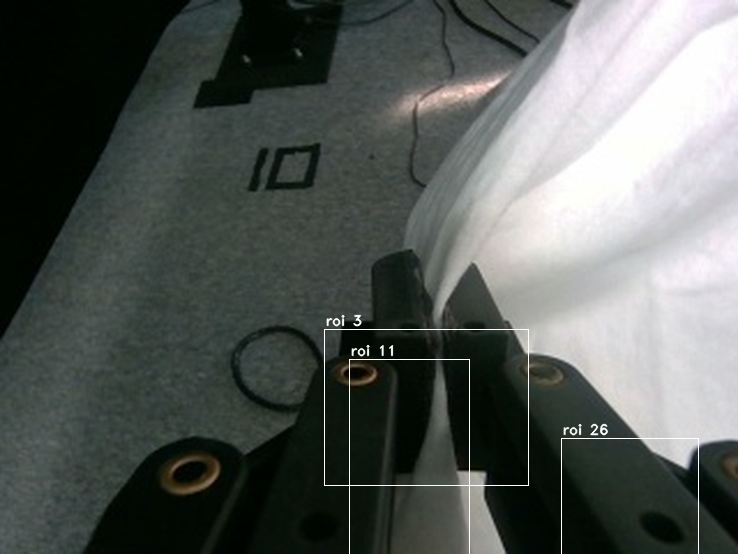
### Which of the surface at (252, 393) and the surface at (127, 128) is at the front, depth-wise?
surface at (252, 393)

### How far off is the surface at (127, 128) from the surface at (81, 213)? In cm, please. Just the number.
26.0

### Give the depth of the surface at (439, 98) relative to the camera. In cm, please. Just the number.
106.7

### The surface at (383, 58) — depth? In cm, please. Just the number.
116.6

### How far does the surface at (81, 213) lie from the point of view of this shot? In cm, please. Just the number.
111.6

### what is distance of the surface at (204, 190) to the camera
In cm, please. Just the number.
107.3

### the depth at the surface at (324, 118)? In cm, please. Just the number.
110.7

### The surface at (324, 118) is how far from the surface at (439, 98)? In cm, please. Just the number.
25.5

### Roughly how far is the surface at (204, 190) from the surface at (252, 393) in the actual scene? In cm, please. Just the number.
48.3

